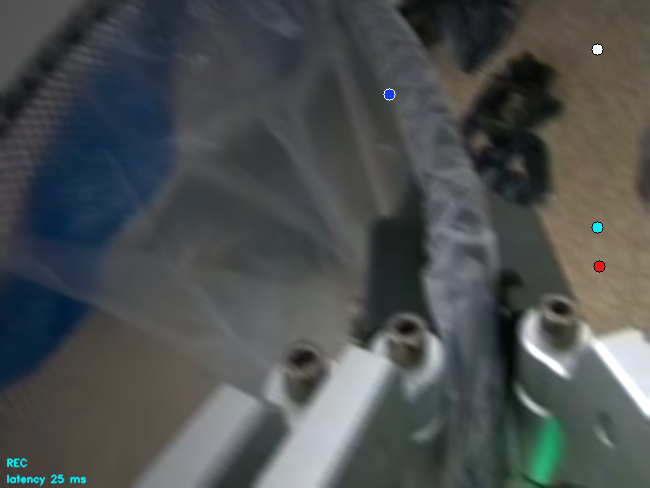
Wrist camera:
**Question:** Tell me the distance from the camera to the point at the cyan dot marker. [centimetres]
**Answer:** 33.0

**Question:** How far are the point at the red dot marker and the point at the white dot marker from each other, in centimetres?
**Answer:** 14.1

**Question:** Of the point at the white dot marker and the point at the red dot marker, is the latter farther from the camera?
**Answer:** no

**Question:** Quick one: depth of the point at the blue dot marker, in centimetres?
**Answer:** 11.3

